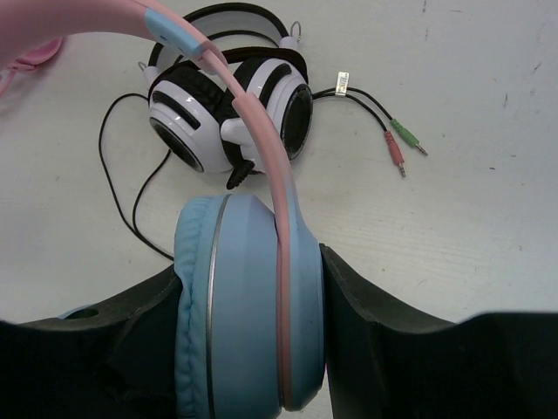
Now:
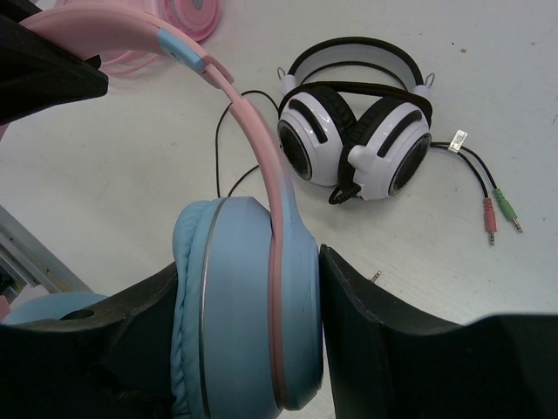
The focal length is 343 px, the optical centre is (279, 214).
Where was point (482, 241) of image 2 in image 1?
[394, 175]
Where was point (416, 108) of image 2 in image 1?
[282, 62]
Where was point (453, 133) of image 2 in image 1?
[336, 76]
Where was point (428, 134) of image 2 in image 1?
[303, 86]
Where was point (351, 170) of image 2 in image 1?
[236, 148]
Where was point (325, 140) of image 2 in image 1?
[198, 124]
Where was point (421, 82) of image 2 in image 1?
[286, 33]
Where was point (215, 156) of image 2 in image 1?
[107, 177]
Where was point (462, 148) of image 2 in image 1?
[349, 90]
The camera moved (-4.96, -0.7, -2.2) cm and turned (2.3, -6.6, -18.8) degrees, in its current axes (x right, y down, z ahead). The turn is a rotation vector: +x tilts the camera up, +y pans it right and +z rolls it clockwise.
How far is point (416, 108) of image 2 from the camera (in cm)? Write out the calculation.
Match in image 1: (282, 62)
Lens distortion: small
Without the rotation = (282, 62) rotated by (-2.3, 6.6, 18.8) degrees = (367, 91)
Shift in x = 367 − 416 = -49 px
Pixels from centre = 367 − 279 = 88 px
Depth = (focal length × move right − pixels from centre × move ahead) / shift = (343 × (-4.96) − 88 × (-2.2)) / (-49) = (-1701.28 − (-193.6)) / (-49) = -1507.68 / (-49) = 30.8 cm
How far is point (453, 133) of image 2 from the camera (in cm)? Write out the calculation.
Match in image 1: (336, 76)
Lens distortion: small
Without the rotation = (336, 76) rotated by (-2.3, 6.6, 18.8) degrees = (416, 120)
Shift in x = 416 − 453 = -37 px
Pixels from centre = 416 − 279 = 137 px
Depth = (focal length × move right − pixels from centre × move ahead) / shift = (343 × (-4.96) − 137 × (-2.2)) / (-37) = (-1701.28 − (-301.4)) / (-37) = -1399.88 / (-37) = 37.8 cm
